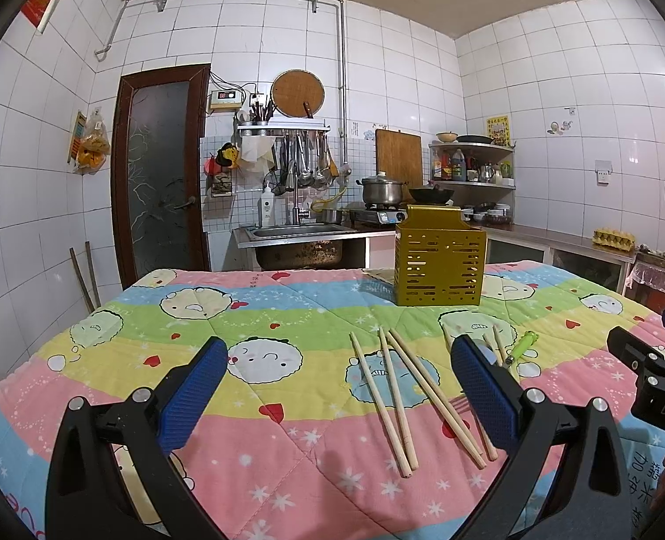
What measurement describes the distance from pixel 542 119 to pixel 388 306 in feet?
7.20

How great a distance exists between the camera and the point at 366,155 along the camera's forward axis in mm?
1825

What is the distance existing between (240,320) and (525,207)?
7.446 ft

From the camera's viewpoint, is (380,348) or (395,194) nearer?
(380,348)

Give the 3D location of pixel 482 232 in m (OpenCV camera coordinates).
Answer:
(0.247, -0.060, 0.397)

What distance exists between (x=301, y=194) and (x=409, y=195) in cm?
79.2

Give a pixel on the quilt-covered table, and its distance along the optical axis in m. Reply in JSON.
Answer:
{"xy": [294, 317], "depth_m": 0.398}

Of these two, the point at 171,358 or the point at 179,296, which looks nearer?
the point at 171,358

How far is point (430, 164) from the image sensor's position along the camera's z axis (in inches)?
81.15

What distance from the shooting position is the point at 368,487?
13.7 cm

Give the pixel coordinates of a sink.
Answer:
(294,234)

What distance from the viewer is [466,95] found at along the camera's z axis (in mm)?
2021

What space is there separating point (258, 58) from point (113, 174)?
1.22 metres

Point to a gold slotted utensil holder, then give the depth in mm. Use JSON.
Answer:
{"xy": [440, 260], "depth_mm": 417}

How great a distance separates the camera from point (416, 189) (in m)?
1.69

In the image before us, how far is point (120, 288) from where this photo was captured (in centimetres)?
139.9

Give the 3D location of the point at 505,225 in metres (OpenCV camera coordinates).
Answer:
(1.280, -0.321, 1.703)

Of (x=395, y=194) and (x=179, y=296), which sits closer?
(x=179, y=296)

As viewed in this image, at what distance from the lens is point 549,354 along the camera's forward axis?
24.6cm

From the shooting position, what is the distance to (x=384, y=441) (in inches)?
7.02
